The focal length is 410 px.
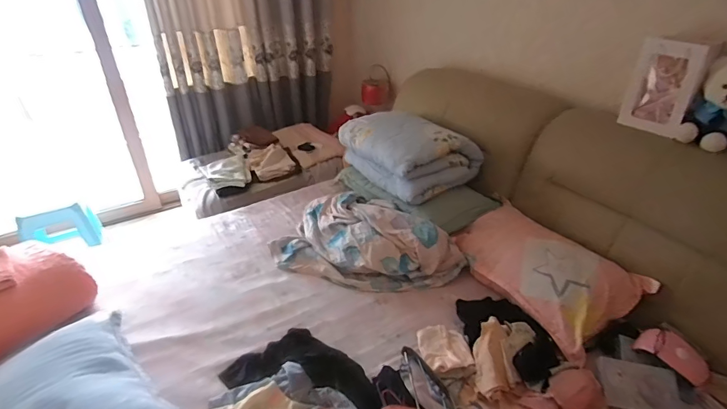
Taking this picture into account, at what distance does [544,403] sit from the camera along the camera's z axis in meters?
1.103

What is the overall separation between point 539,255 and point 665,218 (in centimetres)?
49.5

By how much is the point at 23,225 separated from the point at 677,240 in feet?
9.846

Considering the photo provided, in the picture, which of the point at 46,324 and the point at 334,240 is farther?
the point at 334,240

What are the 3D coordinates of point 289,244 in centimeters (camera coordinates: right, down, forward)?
(-31.5, 17.1, 173.3)

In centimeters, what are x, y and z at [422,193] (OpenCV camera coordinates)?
(24.7, -4.6, 171.8)

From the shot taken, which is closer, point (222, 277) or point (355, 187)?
point (222, 277)

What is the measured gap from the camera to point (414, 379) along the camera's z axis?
1234 mm

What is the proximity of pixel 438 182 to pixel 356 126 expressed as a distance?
1.605ft

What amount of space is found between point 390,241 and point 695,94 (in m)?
1.194

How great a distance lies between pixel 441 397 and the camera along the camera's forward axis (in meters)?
1.169

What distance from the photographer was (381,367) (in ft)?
3.899

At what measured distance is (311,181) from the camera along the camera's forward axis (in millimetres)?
2507

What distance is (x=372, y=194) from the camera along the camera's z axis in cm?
201.5

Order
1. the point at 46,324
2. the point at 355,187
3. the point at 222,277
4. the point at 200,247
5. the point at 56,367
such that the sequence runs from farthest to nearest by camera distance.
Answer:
1. the point at 355,187
2. the point at 200,247
3. the point at 222,277
4. the point at 46,324
5. the point at 56,367

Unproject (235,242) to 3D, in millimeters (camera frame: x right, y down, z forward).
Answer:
(-574, 169, 1836)

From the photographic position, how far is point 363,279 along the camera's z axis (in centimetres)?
156.8

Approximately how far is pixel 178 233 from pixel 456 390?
1.524 m

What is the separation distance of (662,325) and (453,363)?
73.5 centimetres

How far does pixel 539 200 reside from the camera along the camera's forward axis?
5.648ft

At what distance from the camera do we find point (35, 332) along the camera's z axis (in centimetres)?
128.6

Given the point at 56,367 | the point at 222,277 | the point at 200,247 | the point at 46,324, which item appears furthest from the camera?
the point at 200,247
